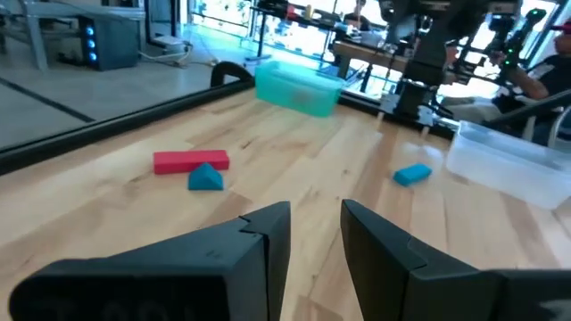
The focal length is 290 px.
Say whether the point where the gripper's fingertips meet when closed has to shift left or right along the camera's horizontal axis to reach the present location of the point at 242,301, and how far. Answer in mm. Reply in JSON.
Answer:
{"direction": "left", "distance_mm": 17}

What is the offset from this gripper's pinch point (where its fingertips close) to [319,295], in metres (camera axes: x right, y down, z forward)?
(0.017, 0.095, 0.140)

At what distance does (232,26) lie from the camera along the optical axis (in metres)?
4.744

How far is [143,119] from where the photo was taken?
44.2 centimetres

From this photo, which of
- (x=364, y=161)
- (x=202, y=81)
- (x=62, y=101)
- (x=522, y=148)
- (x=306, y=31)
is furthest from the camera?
(x=306, y=31)

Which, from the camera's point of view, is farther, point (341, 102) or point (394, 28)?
point (341, 102)

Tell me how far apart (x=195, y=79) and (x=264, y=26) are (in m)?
1.770

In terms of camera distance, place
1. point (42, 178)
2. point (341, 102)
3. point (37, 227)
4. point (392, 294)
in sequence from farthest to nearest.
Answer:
point (341, 102)
point (42, 178)
point (37, 227)
point (392, 294)

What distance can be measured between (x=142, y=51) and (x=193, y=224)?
433.1cm

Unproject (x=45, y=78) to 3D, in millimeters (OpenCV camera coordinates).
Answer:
(-2280, -805, 2688)

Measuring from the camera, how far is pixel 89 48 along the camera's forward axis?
120.31 inches

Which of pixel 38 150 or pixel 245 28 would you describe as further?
pixel 245 28

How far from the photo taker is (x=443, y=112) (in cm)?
71.6

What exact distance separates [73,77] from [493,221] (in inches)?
140.22

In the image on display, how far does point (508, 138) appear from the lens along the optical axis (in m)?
0.531

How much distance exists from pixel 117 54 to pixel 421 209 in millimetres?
3761

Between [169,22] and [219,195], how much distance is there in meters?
5.096

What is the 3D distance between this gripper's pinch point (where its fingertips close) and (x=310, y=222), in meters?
0.224

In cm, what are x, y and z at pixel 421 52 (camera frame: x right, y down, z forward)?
(28.7, -24.0, 61.9)

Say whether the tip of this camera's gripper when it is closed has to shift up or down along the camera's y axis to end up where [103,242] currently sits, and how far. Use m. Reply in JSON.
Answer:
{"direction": "down", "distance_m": 0.050}

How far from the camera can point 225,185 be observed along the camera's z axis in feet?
1.173

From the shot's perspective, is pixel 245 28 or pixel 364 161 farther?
pixel 245 28

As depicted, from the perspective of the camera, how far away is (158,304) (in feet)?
0.118

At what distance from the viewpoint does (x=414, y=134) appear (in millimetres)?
654

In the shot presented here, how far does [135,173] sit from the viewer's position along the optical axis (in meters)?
0.342

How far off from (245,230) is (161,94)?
10.426 ft

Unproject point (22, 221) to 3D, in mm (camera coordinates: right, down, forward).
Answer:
(-235, 51, 253)
